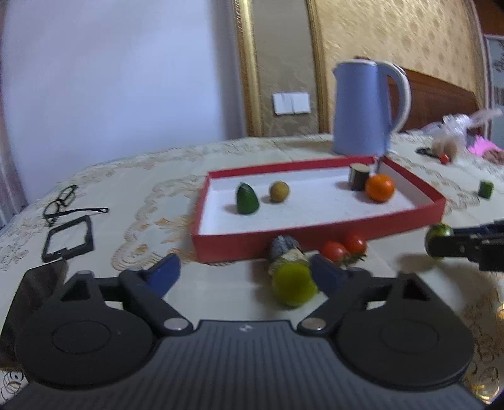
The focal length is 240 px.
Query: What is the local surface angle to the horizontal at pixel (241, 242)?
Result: Approx. 88 deg
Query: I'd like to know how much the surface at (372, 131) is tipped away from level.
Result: Approx. 85 deg
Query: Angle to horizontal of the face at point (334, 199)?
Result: Approx. 2 deg
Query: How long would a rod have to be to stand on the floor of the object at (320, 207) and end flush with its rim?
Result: Approx. 3.3 cm
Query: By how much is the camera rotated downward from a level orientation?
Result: Approx. 27 deg
